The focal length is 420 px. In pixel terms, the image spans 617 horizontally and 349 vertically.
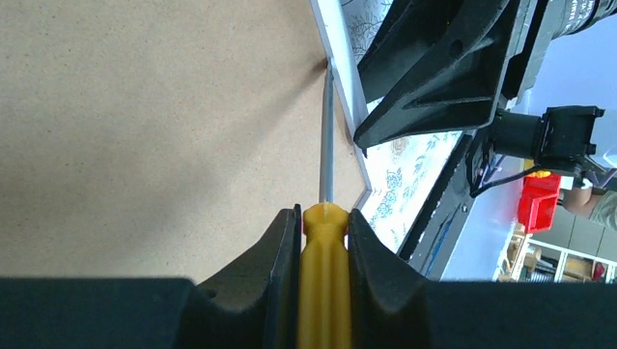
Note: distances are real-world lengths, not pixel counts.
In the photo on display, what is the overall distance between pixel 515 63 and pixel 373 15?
105mm

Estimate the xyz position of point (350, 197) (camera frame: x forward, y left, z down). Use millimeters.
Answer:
(272, -27, 15)

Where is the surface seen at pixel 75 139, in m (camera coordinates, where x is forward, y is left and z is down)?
(0.122, 0.067, -0.010)

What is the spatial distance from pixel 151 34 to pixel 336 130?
4.95 inches

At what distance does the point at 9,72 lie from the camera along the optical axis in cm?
10.6

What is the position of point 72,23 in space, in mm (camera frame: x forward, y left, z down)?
(115, 64, -41)

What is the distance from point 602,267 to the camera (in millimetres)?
3820

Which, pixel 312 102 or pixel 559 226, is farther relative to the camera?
pixel 559 226

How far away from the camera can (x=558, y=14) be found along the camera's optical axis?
0.184 metres

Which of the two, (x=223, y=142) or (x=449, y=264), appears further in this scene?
(x=449, y=264)

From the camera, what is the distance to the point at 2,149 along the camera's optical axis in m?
0.108

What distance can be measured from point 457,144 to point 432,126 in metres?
0.294

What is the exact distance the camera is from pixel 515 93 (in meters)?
0.223

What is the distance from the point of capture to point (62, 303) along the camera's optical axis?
0.113ft

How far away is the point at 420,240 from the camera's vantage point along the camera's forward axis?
0.449 metres

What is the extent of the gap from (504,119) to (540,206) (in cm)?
56.9

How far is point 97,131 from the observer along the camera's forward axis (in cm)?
12.6

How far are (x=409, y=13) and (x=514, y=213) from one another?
92.7 cm

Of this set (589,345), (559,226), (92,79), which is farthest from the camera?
(559,226)

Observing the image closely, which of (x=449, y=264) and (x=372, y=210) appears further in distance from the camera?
(x=449, y=264)

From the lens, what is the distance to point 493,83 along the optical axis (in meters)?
0.210

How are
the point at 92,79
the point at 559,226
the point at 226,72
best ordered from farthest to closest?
1. the point at 559,226
2. the point at 226,72
3. the point at 92,79

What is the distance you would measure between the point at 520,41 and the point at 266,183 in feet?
0.451
